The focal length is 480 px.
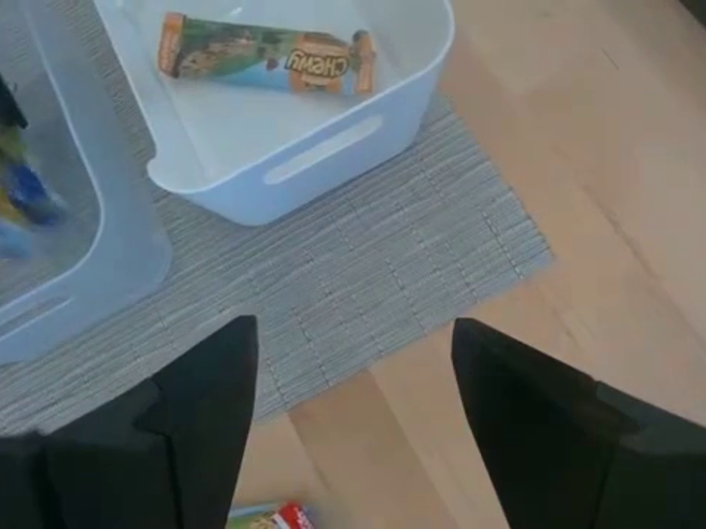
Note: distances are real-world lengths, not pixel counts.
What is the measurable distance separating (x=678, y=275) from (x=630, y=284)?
0.073ft

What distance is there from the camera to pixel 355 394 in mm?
242

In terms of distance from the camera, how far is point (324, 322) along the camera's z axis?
0.820 feet

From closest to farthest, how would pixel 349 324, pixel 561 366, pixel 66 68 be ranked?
pixel 561 366
pixel 349 324
pixel 66 68

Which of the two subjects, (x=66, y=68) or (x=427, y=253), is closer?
(x=427, y=253)

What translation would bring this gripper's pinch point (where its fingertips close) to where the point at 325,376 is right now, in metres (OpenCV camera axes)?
(-0.016, 0.038, 0.135)

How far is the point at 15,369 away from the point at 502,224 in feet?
0.930

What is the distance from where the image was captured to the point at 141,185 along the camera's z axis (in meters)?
0.277

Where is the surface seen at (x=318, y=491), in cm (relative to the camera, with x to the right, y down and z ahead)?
(-1.7, 11.1, 23.4)

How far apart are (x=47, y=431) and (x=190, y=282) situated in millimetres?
115

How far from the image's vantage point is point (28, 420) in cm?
25.5

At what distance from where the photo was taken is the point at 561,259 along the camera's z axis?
0.246m

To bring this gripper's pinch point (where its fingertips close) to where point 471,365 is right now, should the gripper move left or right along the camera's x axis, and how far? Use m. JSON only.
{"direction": "right", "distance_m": 0.022}

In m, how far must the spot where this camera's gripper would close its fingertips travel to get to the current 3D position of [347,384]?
0.140

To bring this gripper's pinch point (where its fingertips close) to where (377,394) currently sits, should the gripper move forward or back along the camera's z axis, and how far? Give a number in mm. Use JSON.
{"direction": "forward", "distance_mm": 131}

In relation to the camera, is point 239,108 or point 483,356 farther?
point 239,108

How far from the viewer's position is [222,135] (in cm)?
27.4

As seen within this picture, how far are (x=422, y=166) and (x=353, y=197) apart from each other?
40 mm

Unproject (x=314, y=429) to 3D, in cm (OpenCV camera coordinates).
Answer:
(-2.0, 8.3, 24.0)

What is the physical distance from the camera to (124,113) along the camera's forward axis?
28.8cm

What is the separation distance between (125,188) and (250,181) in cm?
12.7

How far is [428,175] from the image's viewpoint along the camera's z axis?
25.8cm

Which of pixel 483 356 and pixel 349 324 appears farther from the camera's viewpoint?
pixel 349 324

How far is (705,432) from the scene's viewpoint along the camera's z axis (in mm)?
65

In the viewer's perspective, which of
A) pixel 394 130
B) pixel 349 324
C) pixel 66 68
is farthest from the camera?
pixel 66 68

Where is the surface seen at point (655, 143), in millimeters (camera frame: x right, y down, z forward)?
(152, -61, 253)

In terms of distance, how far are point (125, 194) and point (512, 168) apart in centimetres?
22.1
